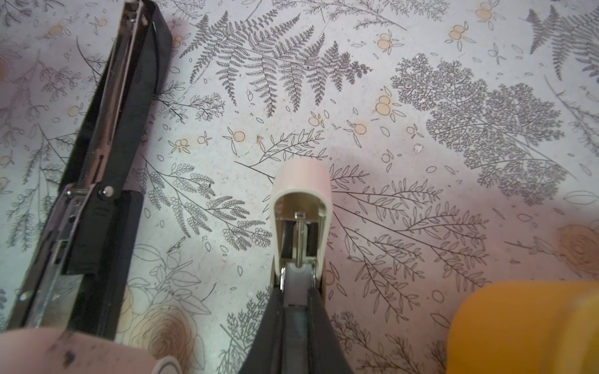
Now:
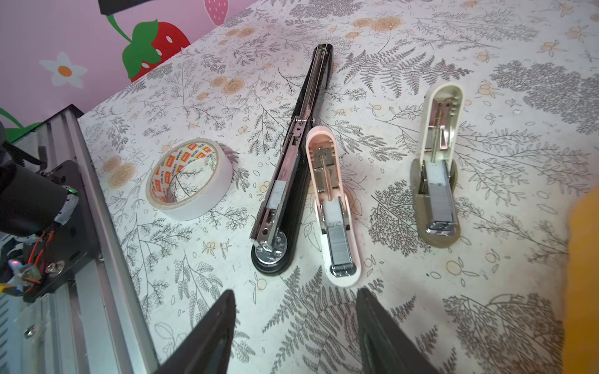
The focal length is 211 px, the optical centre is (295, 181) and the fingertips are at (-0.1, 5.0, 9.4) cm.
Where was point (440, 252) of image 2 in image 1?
out of view
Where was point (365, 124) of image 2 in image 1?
[219, 173]
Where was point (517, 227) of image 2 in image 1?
[406, 359]
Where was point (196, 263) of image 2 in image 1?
out of view
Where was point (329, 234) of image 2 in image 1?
out of view
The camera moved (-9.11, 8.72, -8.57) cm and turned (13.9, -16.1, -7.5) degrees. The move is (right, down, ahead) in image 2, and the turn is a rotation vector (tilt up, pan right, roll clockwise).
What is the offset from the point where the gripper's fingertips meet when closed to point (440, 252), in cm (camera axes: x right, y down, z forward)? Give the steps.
In image 1: out of view, so can't triangulate
Estimated depth ≈ 15.6 cm
Right of the camera ≈ 10.7 cm
Down from the camera ≈ 4.9 cm
From the fingertips = (right, down, depth) - fingertips = (10.7, 4.9, 15.6) - (-0.1, 5.0, 9.4) = (10.8, -0.1, 6.2) cm
Between the fingers? no
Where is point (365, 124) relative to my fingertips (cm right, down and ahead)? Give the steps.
In image 1: (219, 173)
Lens distortion: small
Without the rotation = (219, 173) rotated by (-13.9, 16.1, 7.5) degrees = (279, 218)
Shift in y = 218 - 124 = 94 px
Pixels from centre = 218 - 181 = 37 px
Depth = (focal length × move down - pixels from centre × move ahead) / shift = (211 × 8.72 - 37 × (-8.57)) / 94 = (1839.92 - (-317.09)) / 94 = 2157.01 / 94 = 22.9 cm
Right of the camera ≈ 7.6 cm
Down from the camera ≈ -5.8 cm
From the fingertips = (right, down, depth) - fingertips = (7.6, -5.8, 22.9) - (-0.1, 5.0, 9.4) = (7.7, -10.8, 13.5) cm
Between the fingers? no
